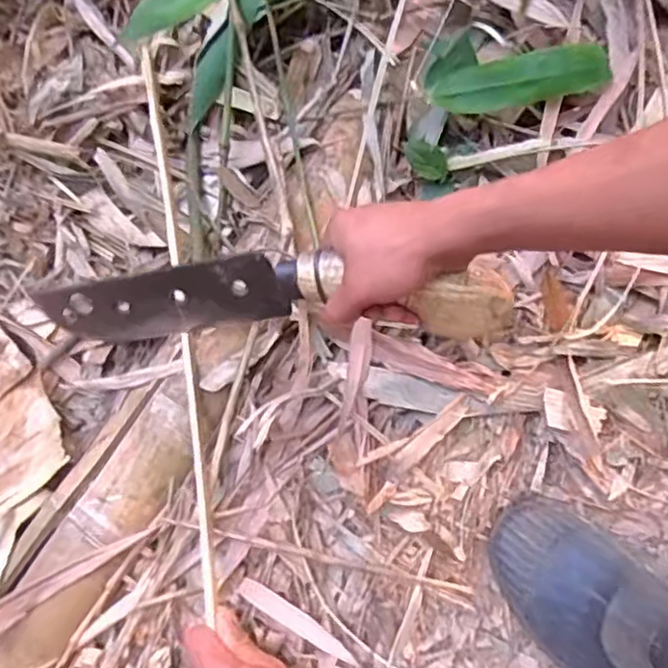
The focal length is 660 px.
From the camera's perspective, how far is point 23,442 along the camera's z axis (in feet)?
2.002

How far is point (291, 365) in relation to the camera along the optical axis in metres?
0.580

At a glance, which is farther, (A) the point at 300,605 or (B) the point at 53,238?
(B) the point at 53,238

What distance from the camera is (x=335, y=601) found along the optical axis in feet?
1.759

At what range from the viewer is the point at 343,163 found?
0.617 meters

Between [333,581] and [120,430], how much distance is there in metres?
0.218

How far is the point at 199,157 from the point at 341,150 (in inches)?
5.98

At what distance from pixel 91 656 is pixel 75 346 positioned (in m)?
0.276

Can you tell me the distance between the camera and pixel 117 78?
0.683m

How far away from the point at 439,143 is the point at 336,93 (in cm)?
11.1

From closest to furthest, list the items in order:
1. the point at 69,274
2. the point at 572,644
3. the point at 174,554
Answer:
1. the point at 572,644
2. the point at 174,554
3. the point at 69,274

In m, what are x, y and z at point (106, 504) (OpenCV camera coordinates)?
(-0.187, 0.140, 0.545)

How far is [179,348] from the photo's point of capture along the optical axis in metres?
0.581

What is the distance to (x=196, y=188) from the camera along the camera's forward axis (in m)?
0.668

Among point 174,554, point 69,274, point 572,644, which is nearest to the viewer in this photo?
point 572,644

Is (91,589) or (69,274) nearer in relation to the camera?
(91,589)

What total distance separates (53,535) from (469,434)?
0.352 m

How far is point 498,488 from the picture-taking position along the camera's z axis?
0.552m

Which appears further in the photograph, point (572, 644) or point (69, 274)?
point (69, 274)

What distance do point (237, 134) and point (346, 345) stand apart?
24.8cm

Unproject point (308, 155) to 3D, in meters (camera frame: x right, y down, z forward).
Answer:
(-0.024, -0.167, 0.620)

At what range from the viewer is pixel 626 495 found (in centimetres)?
54.4

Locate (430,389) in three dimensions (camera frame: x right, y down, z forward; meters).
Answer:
(0.081, 0.046, 0.553)
